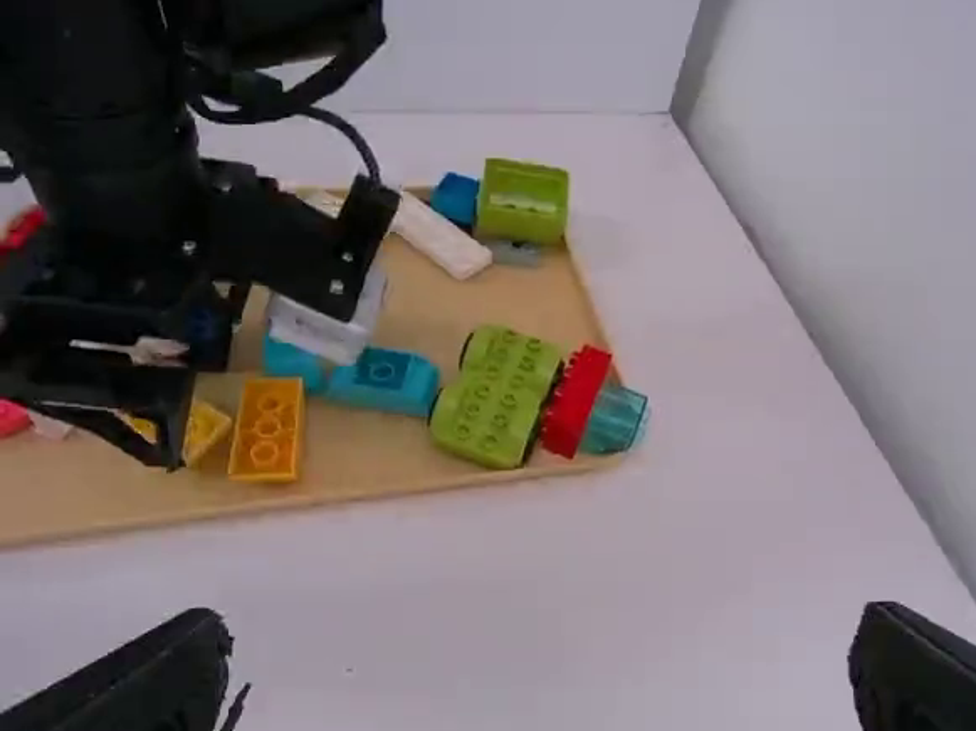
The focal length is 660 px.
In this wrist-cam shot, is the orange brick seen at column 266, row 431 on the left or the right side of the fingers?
Left
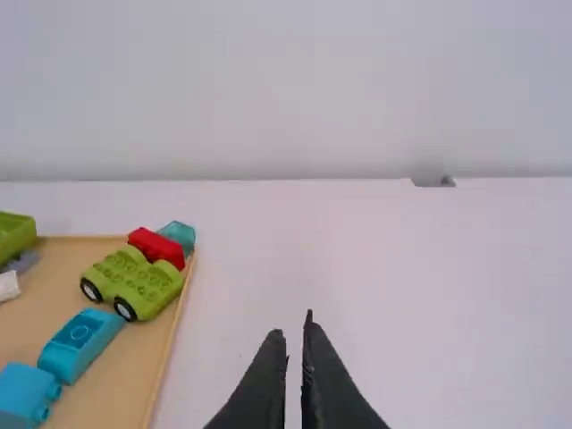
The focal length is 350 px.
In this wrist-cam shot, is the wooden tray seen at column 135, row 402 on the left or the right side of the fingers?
Left
